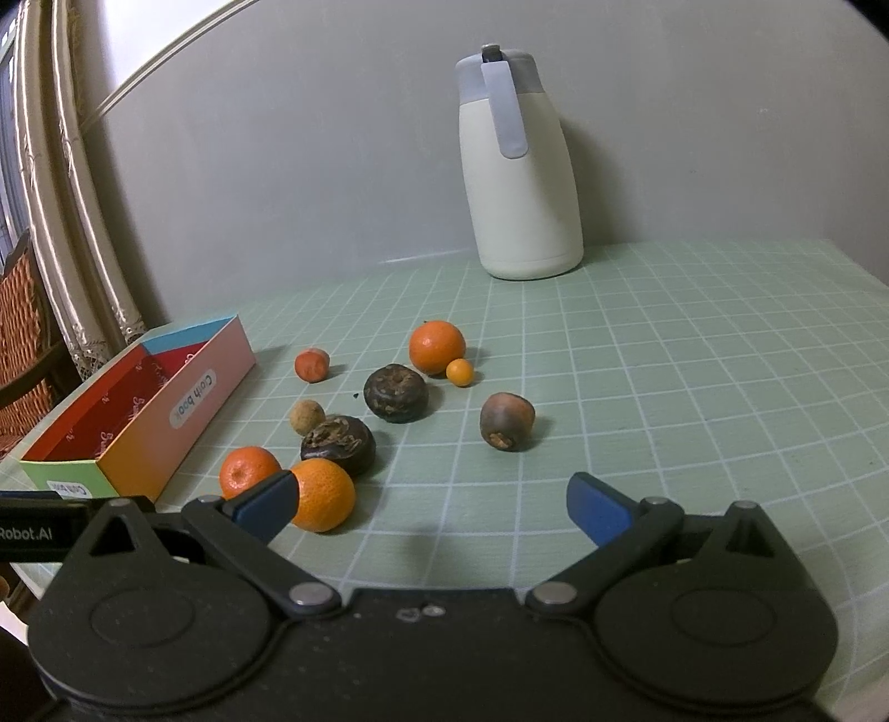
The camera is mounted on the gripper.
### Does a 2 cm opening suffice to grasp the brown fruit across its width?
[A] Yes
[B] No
[B] No

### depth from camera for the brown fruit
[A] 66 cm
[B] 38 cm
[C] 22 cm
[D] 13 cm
[C] 22 cm

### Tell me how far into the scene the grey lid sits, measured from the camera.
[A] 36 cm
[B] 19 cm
[A] 36 cm

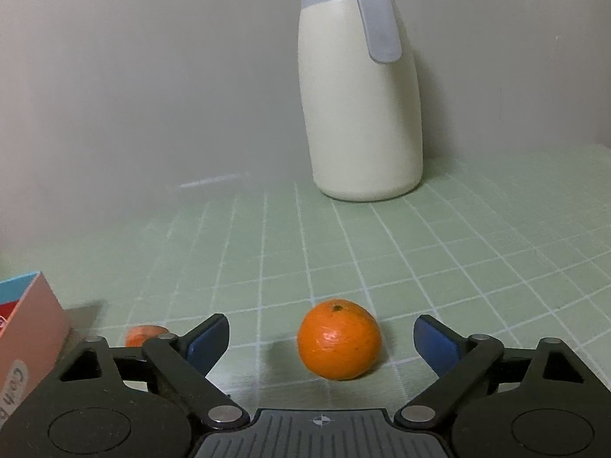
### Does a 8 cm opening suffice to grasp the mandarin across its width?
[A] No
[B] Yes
[B] Yes

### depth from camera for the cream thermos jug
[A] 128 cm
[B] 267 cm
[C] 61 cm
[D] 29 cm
[D] 29 cm

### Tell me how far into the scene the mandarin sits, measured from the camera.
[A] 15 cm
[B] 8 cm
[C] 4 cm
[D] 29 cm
[A] 15 cm

